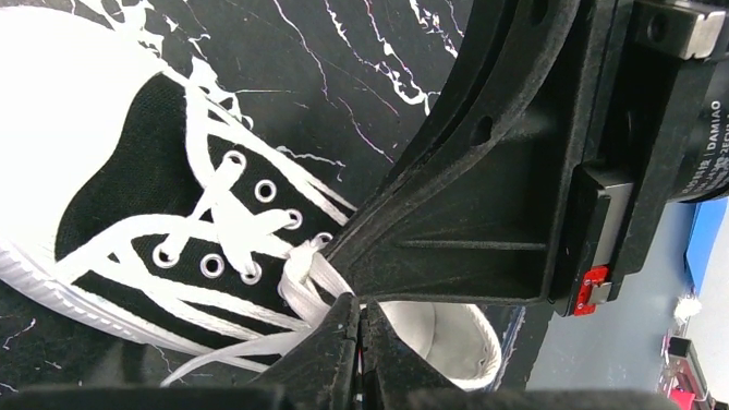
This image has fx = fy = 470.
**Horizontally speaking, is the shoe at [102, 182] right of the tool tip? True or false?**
False

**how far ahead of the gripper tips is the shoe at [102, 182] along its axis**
About 30 mm

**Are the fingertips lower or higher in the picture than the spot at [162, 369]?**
Higher

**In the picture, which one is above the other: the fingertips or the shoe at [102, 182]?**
The shoe at [102, 182]

